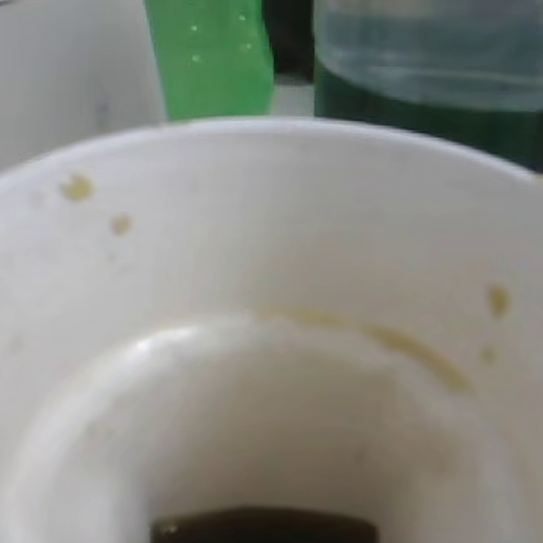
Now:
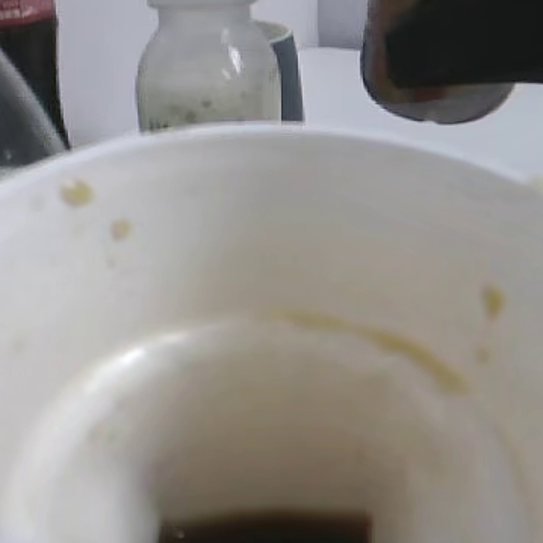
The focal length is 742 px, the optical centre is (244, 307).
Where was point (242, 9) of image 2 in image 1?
out of view
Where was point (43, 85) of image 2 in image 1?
out of view
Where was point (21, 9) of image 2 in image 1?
out of view
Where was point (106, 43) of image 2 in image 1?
out of view
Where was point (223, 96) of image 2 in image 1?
out of view
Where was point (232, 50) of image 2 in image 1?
out of view
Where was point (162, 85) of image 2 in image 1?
out of view
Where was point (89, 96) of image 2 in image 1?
out of view
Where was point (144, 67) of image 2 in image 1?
out of view
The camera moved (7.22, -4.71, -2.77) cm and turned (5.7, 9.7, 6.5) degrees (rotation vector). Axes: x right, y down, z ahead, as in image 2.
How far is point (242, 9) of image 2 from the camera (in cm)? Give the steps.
Same point in image 1: out of view, so can't triangulate
Depth ≈ 26.7 cm
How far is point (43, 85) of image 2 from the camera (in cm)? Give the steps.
Same point in image 1: out of view, so can't triangulate
Depth ≈ 34.9 cm
